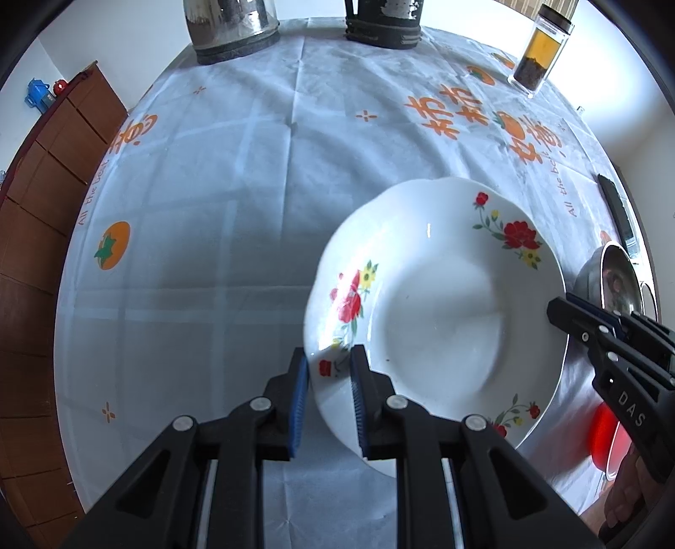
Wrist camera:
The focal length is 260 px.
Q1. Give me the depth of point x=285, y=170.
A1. Roughly 205 mm.

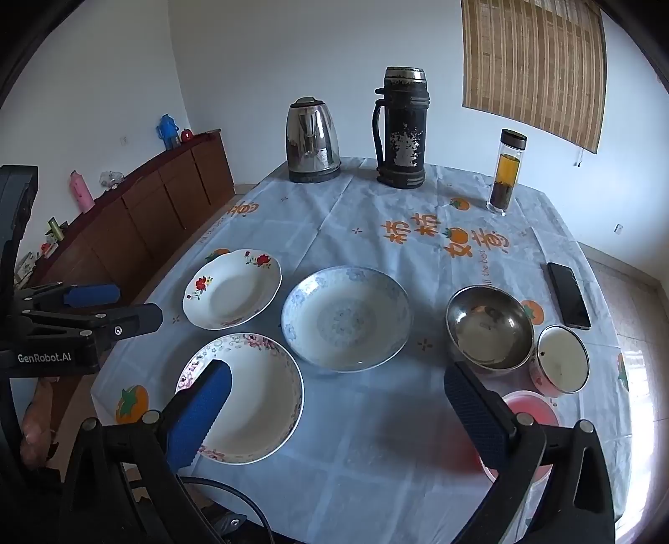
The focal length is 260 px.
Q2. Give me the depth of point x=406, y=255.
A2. Roughly 452 mm.

